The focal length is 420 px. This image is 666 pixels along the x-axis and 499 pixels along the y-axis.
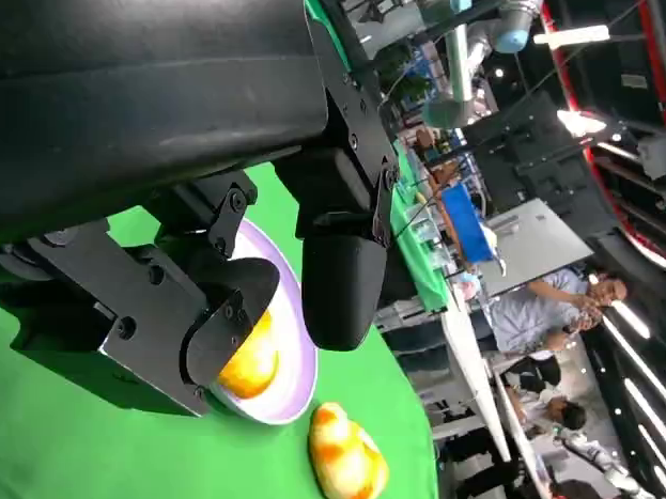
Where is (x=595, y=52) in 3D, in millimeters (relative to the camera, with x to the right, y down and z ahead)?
(3187, -2396, 5022)

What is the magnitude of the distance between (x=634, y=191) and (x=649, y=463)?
3325 mm

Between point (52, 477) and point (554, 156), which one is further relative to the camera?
point (554, 156)

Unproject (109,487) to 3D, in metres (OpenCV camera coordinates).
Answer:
(-0.117, 0.125, 0.219)

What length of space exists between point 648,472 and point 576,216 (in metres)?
4.212

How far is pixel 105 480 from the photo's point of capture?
0.218m

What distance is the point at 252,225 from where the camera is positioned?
1.442ft

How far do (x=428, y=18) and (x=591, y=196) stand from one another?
1367 mm

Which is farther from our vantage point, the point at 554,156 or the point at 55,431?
the point at 554,156

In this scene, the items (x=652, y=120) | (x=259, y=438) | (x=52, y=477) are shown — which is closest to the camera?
(x=52, y=477)

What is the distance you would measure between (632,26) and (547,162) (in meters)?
3.326

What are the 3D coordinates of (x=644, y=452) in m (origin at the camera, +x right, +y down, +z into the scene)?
(3.519, 2.310, 4.684)

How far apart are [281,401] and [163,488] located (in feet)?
0.483

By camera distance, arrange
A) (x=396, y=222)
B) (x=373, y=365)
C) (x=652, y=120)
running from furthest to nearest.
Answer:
(x=652, y=120) → (x=396, y=222) → (x=373, y=365)

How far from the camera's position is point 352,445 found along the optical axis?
16.33 inches

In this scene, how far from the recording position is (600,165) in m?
5.830

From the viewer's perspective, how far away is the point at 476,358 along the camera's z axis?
62.86 inches

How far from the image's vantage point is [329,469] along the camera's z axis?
0.394 metres

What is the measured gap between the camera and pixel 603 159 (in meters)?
5.767

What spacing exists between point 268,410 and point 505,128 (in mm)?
2524

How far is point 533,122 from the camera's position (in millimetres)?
2413

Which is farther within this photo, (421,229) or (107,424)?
(421,229)

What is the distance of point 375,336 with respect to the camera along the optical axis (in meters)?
0.757
